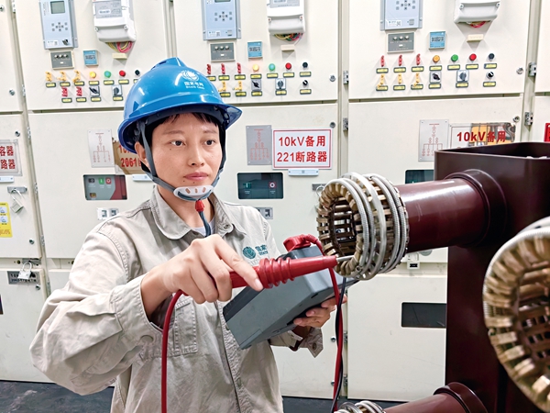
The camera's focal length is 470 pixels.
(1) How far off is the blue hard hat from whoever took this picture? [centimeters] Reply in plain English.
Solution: Roughly 98.7 centimeters from the viewpoint.
